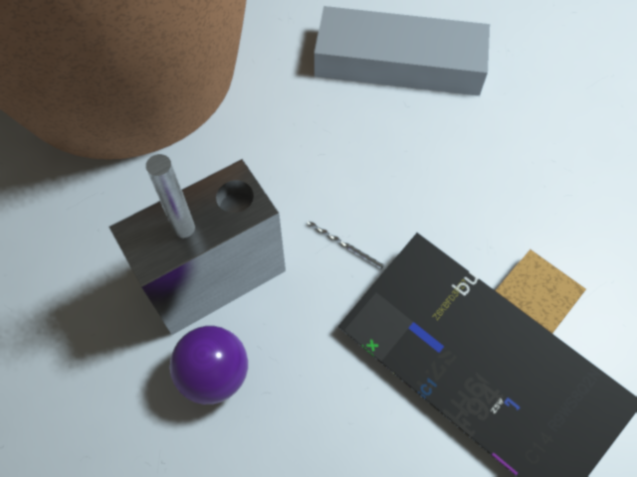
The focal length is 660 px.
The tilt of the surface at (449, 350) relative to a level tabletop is 13 deg.
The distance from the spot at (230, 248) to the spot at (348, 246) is 9.6 cm.
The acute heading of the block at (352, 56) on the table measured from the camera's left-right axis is 8 deg.
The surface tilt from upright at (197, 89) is 12 deg.
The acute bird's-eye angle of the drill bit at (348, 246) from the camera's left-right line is 34 deg.
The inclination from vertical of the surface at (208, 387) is 40 deg.
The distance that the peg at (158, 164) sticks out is 6.0 cm.
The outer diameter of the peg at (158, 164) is 1.1 cm.
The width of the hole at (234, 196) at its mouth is 2.0 cm.
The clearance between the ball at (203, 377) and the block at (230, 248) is 1.3 cm.
